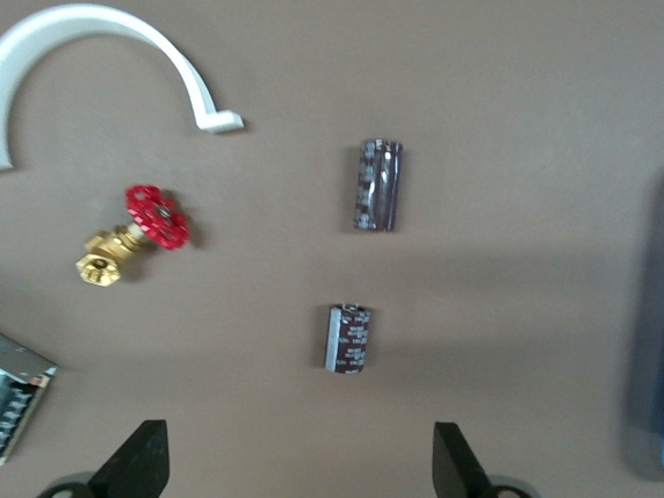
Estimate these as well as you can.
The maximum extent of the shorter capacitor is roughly 5.0 cm.
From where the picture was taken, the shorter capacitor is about 32.2 cm away.
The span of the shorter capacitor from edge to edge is 2.9 cm.
